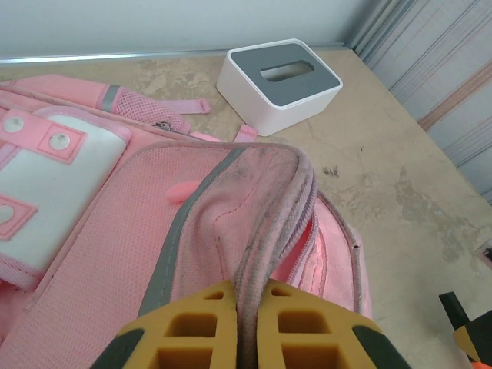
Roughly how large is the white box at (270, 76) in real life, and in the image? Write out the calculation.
True span ≈ 14.9 cm
Endpoints: (243, 47), (308, 117)
Span in pixels = sqrt((308 - 243)^2 + (117 - 47)^2) = 96 px
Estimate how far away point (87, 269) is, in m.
0.175
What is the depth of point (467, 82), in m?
0.613
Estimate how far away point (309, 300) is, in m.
0.075
